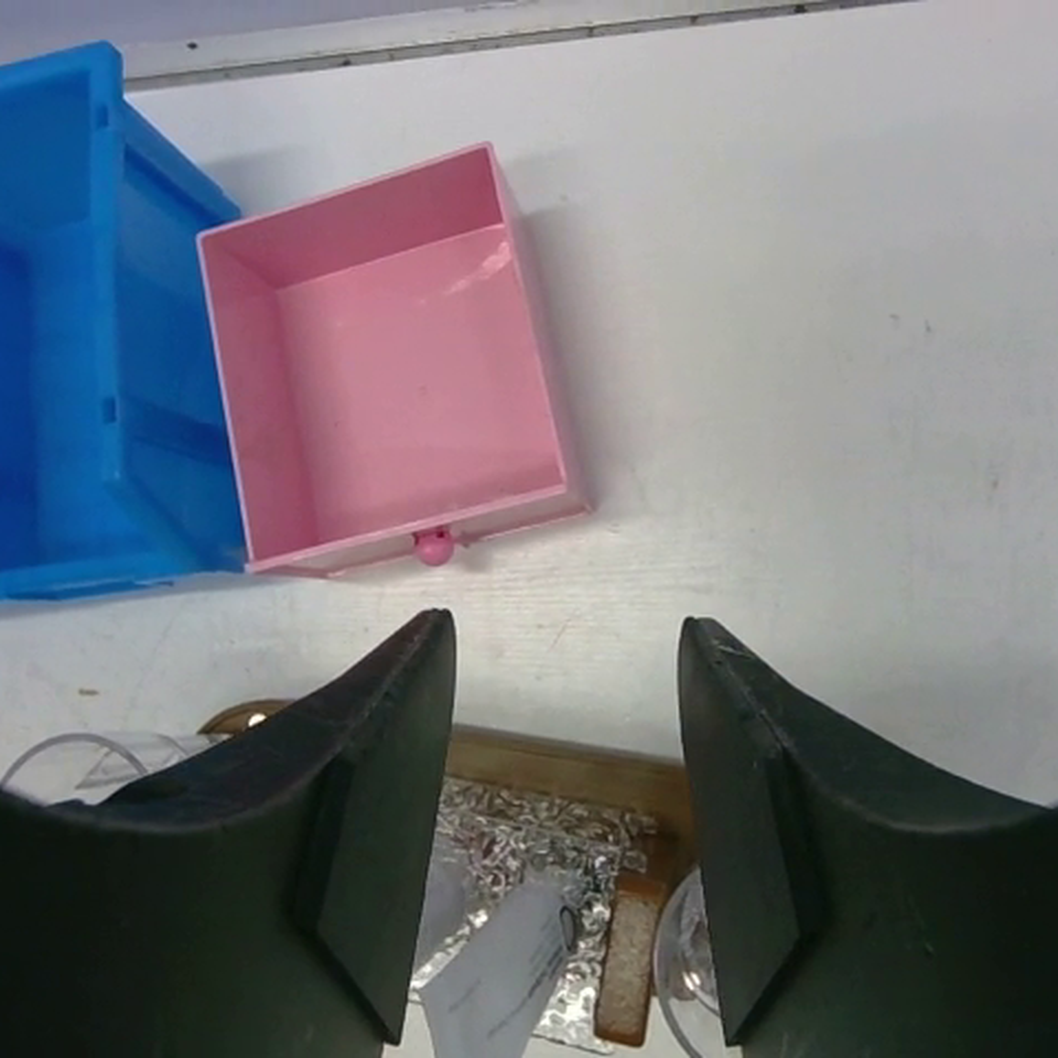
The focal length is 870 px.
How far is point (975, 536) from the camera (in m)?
0.40
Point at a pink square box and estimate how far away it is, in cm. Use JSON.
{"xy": [395, 417], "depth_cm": 45.5}
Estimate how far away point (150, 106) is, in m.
0.51
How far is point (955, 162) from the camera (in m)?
0.42
